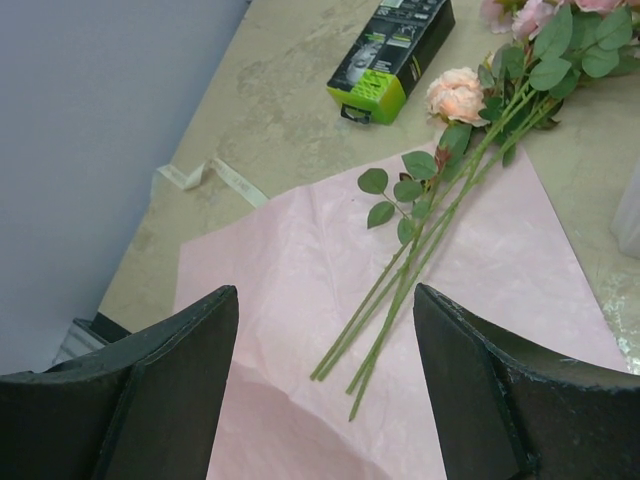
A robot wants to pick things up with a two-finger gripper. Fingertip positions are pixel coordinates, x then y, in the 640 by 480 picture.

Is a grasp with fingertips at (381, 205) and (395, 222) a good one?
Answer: Yes

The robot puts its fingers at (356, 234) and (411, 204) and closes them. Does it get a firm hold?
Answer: No

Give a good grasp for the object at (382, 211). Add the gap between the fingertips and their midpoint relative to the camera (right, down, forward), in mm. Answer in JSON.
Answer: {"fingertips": [[374, 201], [392, 235]], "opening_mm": 56, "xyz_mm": [70, -36, 501]}

